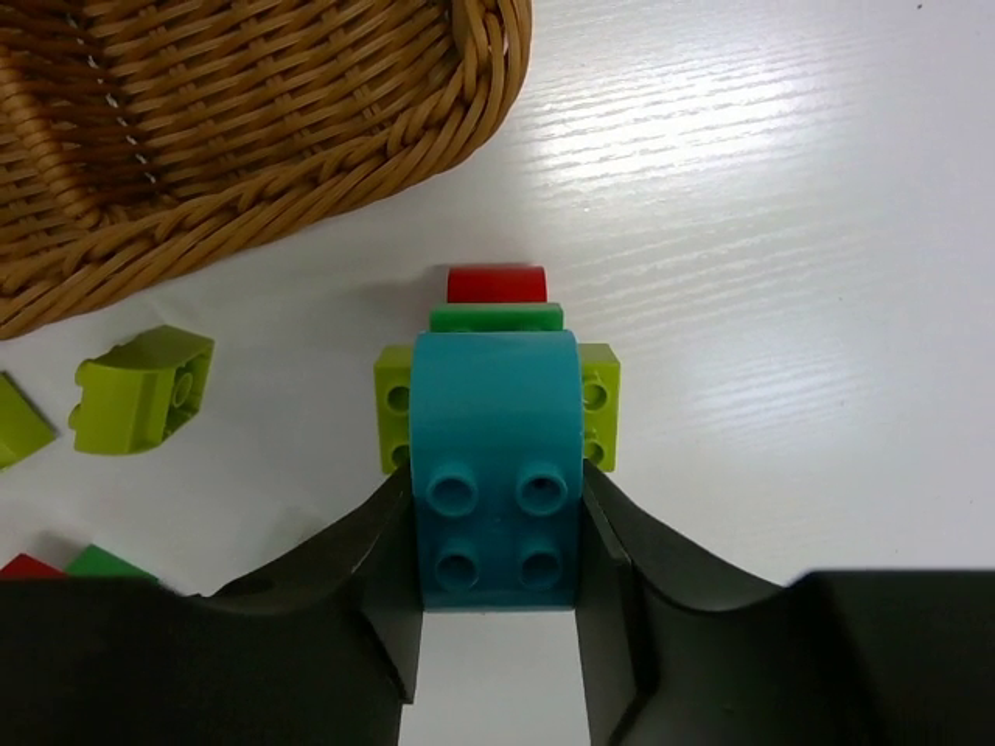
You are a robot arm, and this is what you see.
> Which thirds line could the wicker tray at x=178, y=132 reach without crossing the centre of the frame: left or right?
left
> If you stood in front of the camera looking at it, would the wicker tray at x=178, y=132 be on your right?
yes
